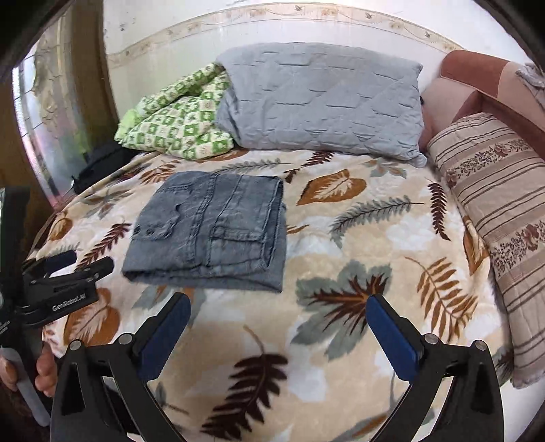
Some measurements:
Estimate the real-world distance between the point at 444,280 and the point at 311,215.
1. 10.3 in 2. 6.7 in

1.

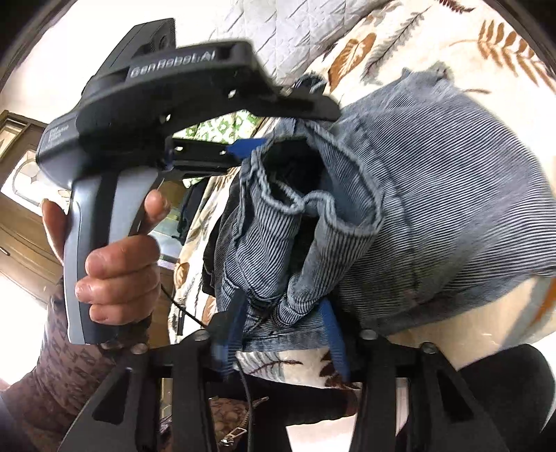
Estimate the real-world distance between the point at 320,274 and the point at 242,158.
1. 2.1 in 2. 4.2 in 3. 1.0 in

2.

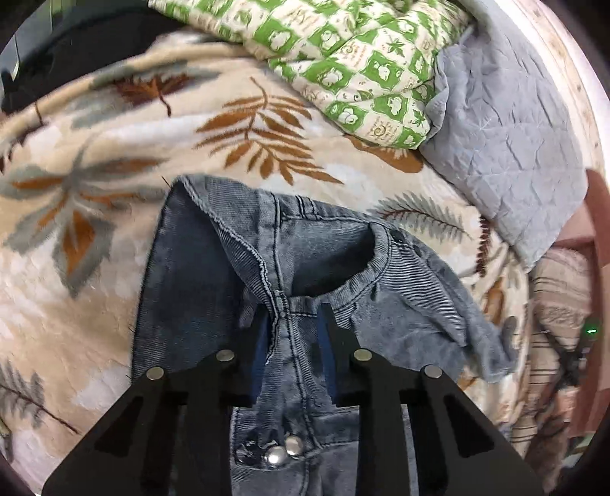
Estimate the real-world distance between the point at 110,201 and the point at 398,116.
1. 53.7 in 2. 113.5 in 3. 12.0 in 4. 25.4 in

3.

